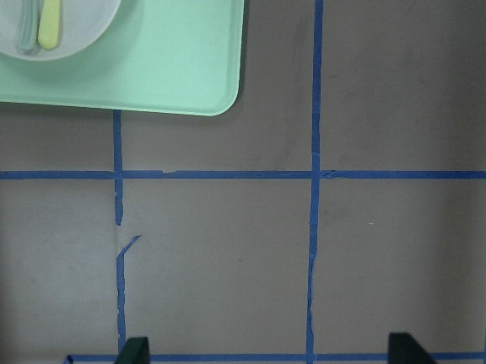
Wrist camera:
The up/down offset of the mint-green tray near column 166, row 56 from the tool axis, in the gripper's own frame, is 197 millimeters up.
The along-axis distance from the fingertips to the mint-green tray works out to 317 millimeters.
Seen from the wrist camera, the mint-green tray is offset from the fingertips by 97 millimeters left.
